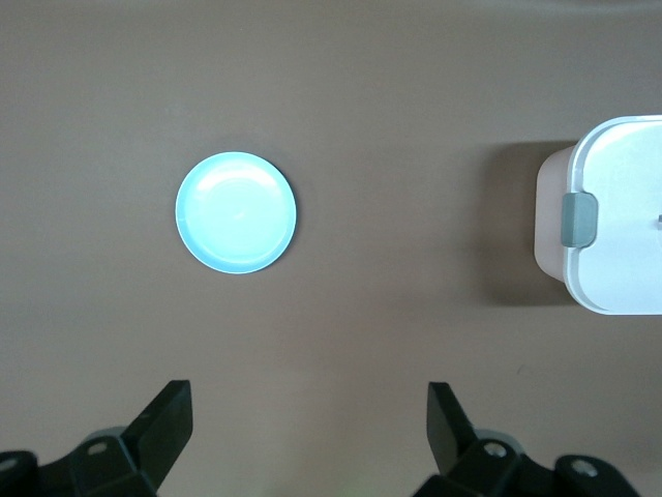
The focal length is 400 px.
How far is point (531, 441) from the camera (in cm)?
67.5
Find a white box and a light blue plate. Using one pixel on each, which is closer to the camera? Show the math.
White box: pixel (621, 238), depth: about 47.4 cm
Light blue plate: pixel (236, 212), depth: about 62.2 cm
Compare the depths: 47.4 < 62.2
Closer to the camera: white box
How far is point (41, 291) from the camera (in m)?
0.647
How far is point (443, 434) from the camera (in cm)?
12.7
